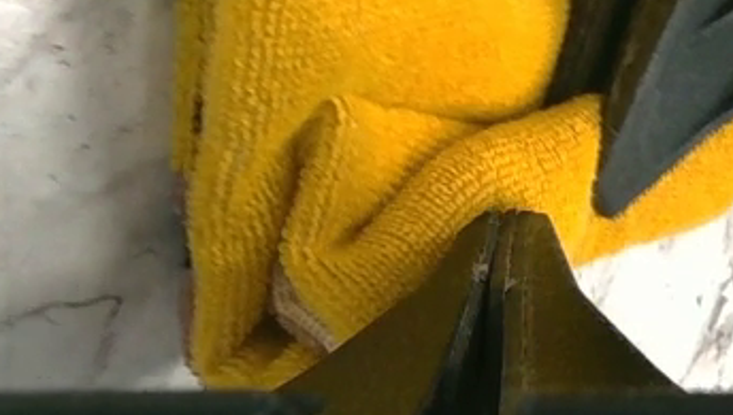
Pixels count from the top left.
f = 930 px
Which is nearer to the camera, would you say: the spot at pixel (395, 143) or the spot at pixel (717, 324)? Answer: spot at pixel (395, 143)
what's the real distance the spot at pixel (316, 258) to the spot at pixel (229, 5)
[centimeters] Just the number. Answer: 3.7
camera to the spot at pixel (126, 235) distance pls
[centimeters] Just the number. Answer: 13.5
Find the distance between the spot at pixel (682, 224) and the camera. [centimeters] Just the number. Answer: 18.8
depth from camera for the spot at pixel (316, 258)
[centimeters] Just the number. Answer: 13.2
